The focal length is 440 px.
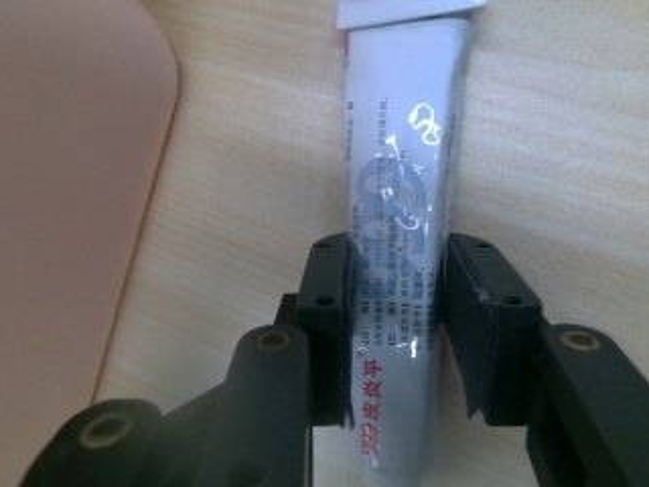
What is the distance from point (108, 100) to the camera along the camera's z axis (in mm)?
102

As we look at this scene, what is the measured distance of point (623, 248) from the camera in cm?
10.1

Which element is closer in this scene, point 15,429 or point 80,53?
point 80,53

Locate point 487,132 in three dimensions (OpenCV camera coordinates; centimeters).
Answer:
(4.1, -2.7, 10.6)

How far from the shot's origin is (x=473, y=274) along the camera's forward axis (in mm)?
79

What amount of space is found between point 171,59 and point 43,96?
0.121ft

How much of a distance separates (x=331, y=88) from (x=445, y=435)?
0.095 m

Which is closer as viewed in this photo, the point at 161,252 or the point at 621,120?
the point at 621,120

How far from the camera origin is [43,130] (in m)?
0.090

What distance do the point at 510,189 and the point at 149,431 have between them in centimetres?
9.2

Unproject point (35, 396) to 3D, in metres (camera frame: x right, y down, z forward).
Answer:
(-0.071, 0.038, 0.115)

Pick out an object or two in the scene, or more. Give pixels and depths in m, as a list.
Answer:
- table (641,153): 0.098 m
- tube (402,203): 0.088 m

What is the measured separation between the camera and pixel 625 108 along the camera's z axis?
9.8 centimetres

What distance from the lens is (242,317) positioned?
0.127 m

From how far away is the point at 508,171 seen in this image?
10.6cm

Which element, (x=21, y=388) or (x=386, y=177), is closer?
(x=386, y=177)

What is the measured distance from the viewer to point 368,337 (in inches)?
3.67

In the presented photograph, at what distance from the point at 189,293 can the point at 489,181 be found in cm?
8.8
